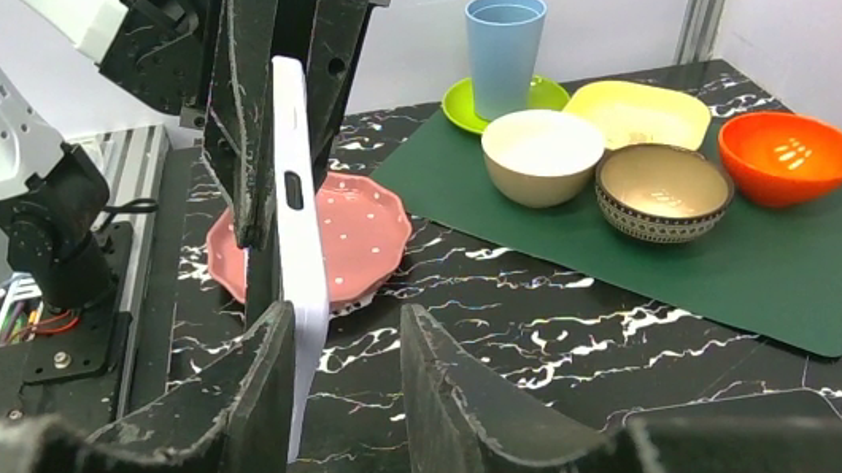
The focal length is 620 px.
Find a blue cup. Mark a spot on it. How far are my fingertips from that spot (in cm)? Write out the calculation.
Where the fingertips would meet: pixel (346, 314), depth ≈ 14.9 cm
Blue cup: pixel (504, 21), depth ≈ 71.5 cm
Ahead = object depth − fingertip depth = 71.5 − 14.9 = 56.6 cm
Right of the fingertips ≈ 17.5 cm
Down from the fingertips ≈ -26.4 cm
Total distance = √(ahead² + right² + down²) = √(56.6² + 17.5² + (-26.4)²) = 64.9 cm
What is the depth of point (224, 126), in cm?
27.6
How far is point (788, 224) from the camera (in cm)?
56.9
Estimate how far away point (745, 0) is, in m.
0.757
